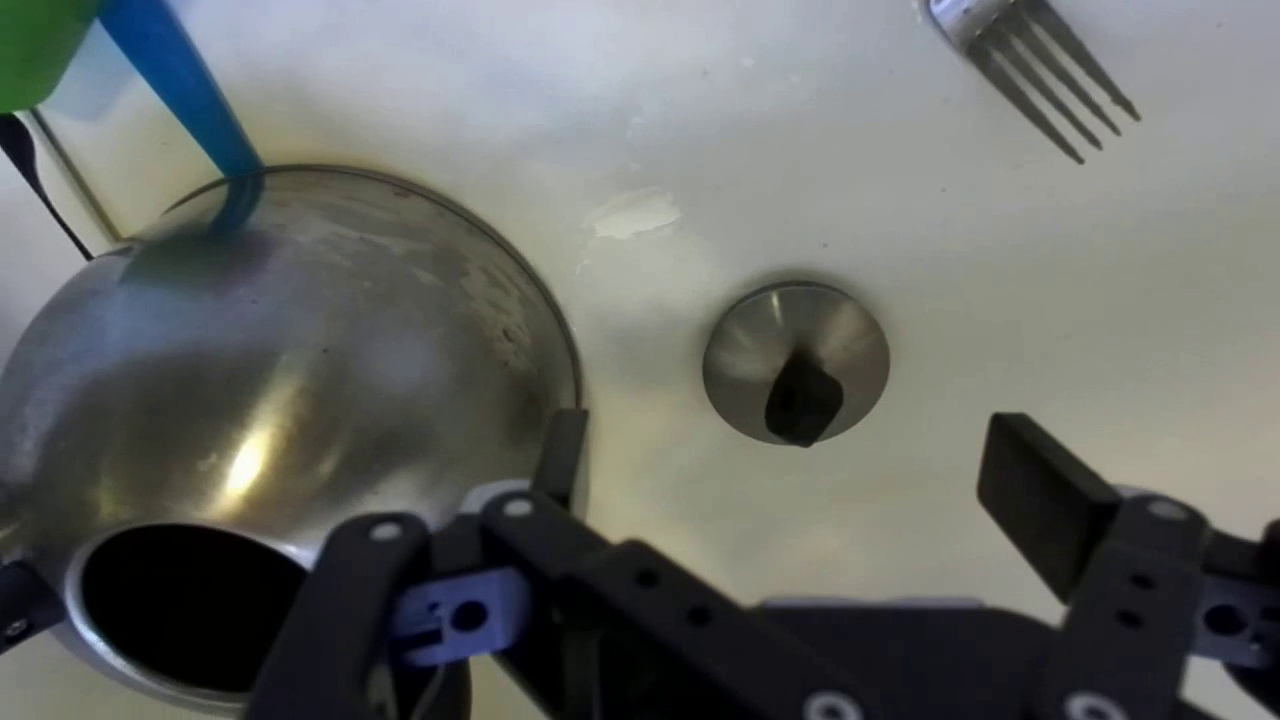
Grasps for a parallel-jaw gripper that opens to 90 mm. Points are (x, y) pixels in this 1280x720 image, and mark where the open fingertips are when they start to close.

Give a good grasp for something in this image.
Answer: [[761, 319], [822, 443]]

